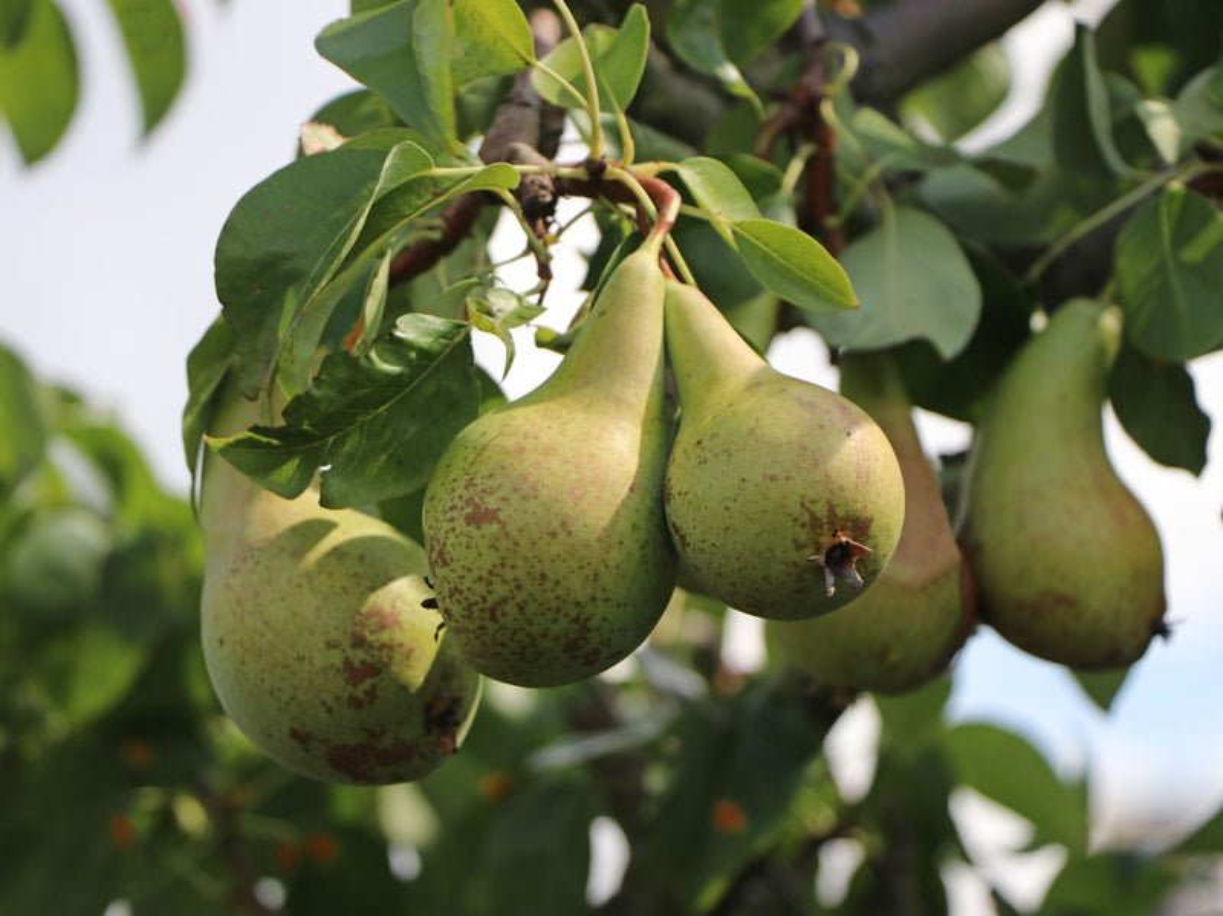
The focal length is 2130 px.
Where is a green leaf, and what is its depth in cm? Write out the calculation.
Position in the image: (370, 418)
Edges: (257, 479), (471, 360)
Apparent size = √((471 − 257)² + (479 − 360)²) = 245 px
Actual size ≈ 6.1 cm
Distance from the camera = focal length × actual size ÷ apparent size = 2130 × 6.1 ÷ 245 = 53.0 cm
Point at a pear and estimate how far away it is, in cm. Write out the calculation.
Position in the image: (564, 503)
Edges: (506, 681), (656, 231)
Apparent size = √((656 − 506)² + (681 − 231)²) = 474 px
Actual size ≈ 10.9 cm
Distance from the camera = focal length × actual size ÷ apparent size = 2130 × 10.9 ÷ 474 = 49.0 cm
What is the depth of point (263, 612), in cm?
54.1
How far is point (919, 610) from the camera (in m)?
0.60
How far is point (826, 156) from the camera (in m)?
0.70
